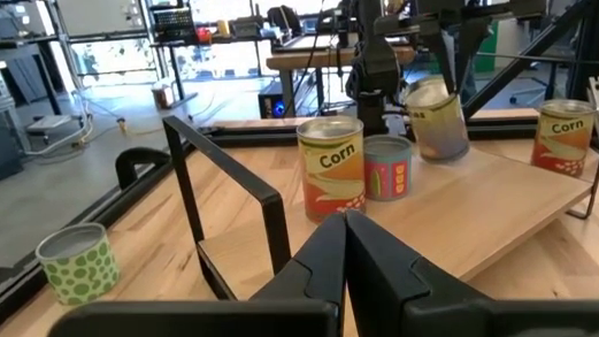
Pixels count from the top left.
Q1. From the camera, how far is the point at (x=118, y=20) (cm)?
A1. Roughly 365.4 centimetres from the viewpoint.

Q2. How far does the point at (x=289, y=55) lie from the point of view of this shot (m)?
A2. Approximately 1.885 metres.

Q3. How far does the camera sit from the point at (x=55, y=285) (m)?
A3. The point at (x=55, y=285) sits about 0.377 metres away.

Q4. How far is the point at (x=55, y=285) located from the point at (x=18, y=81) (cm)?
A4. Estimated: 436.7 centimetres.

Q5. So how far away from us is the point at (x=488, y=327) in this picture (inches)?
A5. Maybe 1.4 inches.

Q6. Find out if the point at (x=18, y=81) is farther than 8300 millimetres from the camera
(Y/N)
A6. N.

